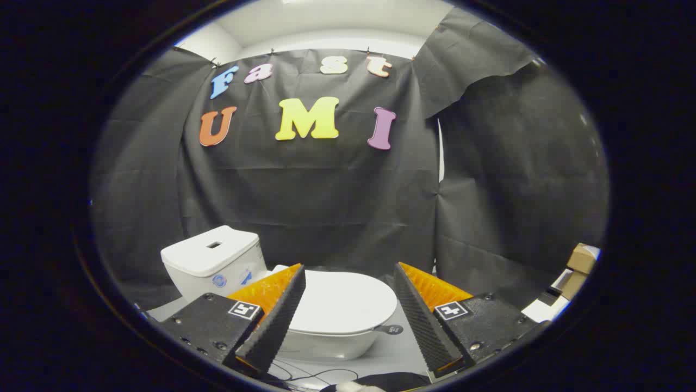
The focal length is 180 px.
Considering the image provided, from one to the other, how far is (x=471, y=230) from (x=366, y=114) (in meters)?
1.002

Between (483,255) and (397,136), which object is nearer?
(483,255)

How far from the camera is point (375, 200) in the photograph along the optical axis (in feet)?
3.679

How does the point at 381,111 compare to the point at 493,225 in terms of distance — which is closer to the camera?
the point at 493,225

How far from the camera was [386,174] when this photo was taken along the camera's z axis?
3.619 feet

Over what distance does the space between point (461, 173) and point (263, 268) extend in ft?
3.629

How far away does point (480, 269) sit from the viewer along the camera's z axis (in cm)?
58.3

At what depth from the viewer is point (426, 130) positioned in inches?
39.98

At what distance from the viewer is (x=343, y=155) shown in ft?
3.419

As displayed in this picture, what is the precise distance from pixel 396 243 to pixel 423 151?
28.41 inches

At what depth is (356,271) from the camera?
1.182 metres

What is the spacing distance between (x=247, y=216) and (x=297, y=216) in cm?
36.5

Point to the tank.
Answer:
[211,261]

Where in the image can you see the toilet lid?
(339, 305)

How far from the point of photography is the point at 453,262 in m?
0.810

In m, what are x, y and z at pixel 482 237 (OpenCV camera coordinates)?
(0.604, 0.210, 0.631)

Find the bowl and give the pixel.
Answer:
(325, 346)

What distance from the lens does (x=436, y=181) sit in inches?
39.56

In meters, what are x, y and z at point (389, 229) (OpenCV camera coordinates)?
(0.241, 0.240, 1.144)

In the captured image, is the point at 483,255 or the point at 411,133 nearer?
the point at 483,255
